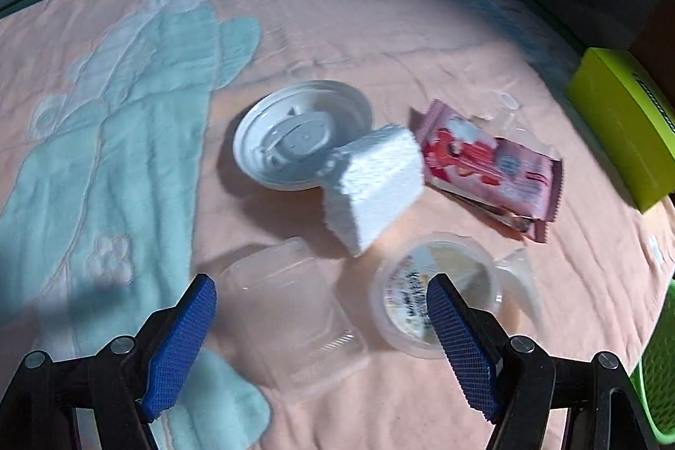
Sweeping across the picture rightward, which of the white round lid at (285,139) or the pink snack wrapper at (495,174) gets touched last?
the pink snack wrapper

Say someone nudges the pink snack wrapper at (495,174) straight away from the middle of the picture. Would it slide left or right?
right

